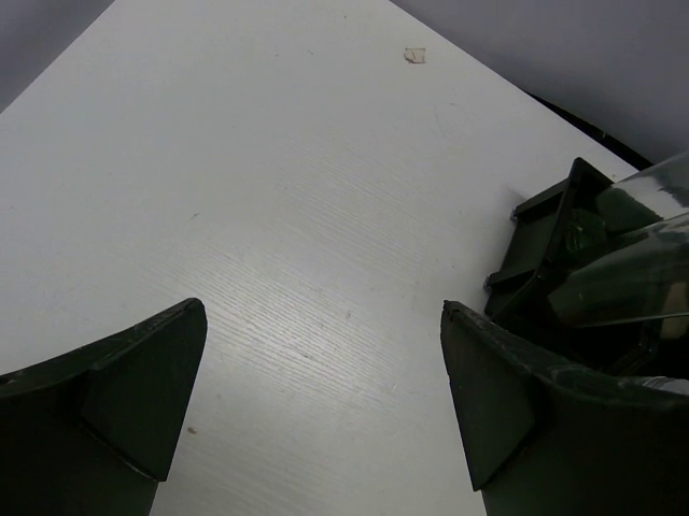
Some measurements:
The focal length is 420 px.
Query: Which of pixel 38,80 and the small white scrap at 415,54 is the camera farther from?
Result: The small white scrap at 415,54, I'd say.
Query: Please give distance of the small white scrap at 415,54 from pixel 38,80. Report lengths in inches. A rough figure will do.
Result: Looks like 15 in.
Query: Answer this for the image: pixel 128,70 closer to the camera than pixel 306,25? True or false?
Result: true
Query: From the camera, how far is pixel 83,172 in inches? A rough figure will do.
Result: Its depth is about 13 in.
